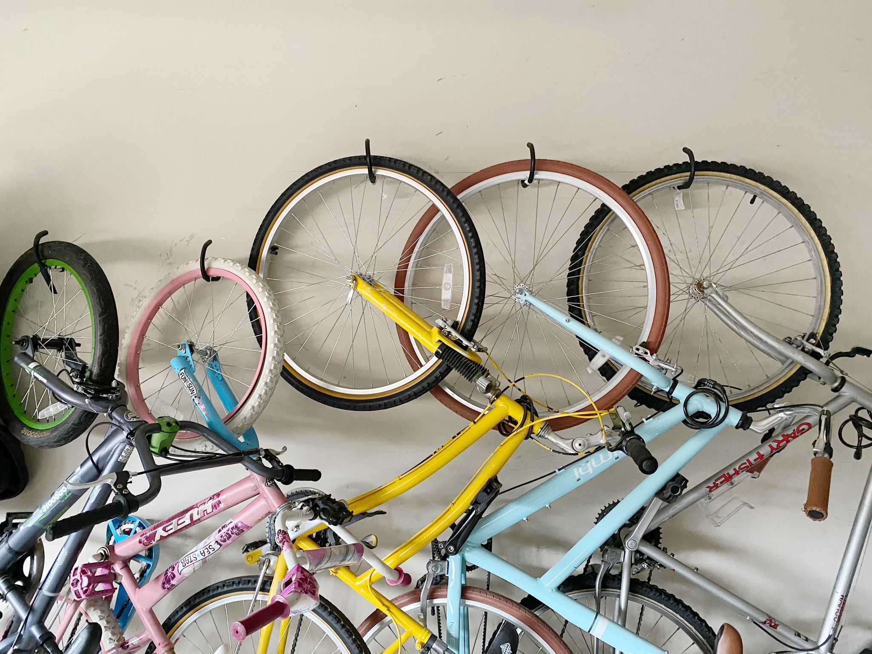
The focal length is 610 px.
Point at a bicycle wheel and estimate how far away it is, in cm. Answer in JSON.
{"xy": [543, 272], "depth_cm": 157.5}
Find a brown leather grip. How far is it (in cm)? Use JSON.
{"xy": [819, 488], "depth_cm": 116.2}
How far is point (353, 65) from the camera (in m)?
1.601
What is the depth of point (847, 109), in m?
1.573
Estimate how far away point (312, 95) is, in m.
1.606
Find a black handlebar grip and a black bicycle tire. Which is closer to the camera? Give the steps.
Black handlebar grip: at (85, 520), depth ≈ 103.7 cm
Black bicycle tire: at (758, 179), depth ≈ 147.0 cm
Comparison: 103.7 < 147.0
Answer: black handlebar grip
